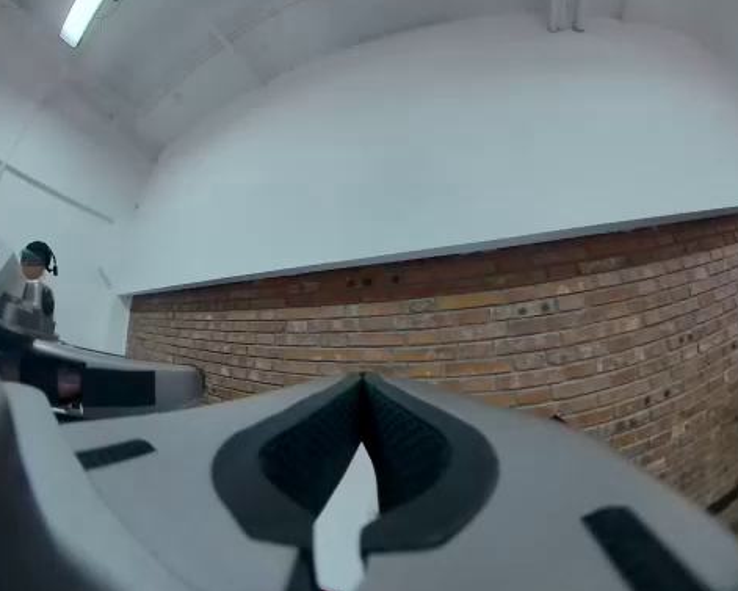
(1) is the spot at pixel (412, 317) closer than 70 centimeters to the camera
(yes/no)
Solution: no
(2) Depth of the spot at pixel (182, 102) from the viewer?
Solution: Along the camera's viewing axis, the spot at pixel (182, 102) is 142.8 centimeters out.
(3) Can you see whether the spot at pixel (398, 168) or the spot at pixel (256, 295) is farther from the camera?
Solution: Out of the spot at pixel (398, 168) and the spot at pixel (256, 295), the one further from the camera is the spot at pixel (256, 295).
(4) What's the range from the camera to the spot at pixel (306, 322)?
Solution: Relative to the camera, the spot at pixel (306, 322) sits at a depth of 104.8 centimeters.
